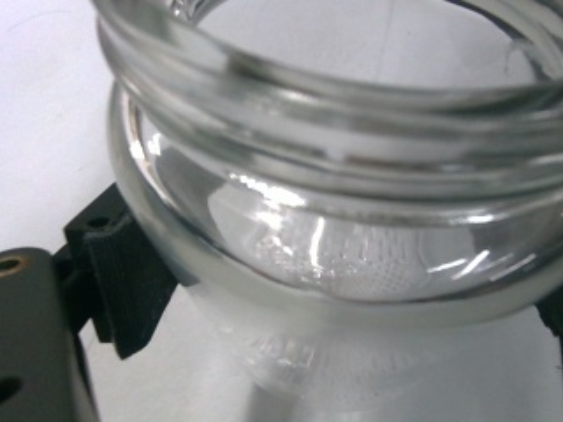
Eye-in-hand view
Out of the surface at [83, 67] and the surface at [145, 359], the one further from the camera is the surface at [83, 67].
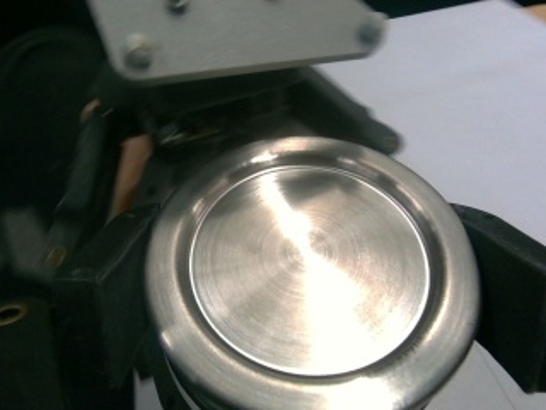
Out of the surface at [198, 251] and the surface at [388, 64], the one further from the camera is the surface at [388, 64].
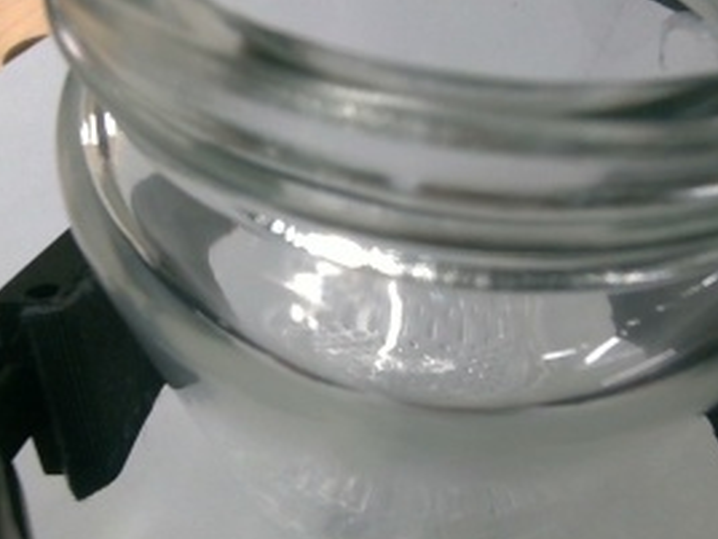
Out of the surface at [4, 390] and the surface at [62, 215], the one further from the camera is the surface at [62, 215].
